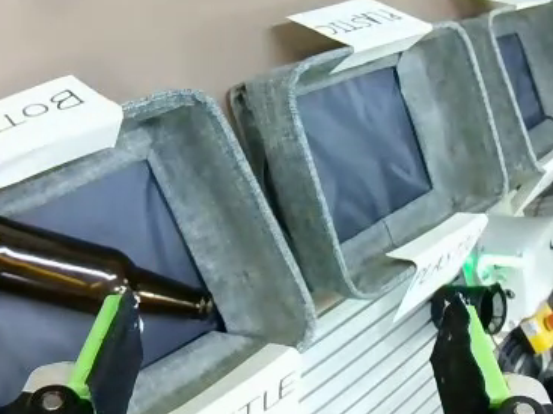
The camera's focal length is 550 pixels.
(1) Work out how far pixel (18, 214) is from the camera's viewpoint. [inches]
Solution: 15.6
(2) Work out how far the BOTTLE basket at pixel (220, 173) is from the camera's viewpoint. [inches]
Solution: 17.2
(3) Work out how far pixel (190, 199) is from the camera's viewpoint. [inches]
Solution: 18.5
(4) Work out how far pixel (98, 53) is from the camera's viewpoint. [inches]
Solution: 17.7
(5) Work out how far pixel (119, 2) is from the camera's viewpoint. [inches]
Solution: 18.2
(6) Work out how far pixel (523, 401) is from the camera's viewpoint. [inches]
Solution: 3.7
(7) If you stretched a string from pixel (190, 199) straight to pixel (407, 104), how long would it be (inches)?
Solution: 12.8
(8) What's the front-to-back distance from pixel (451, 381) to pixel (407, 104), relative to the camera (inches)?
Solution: 21.0
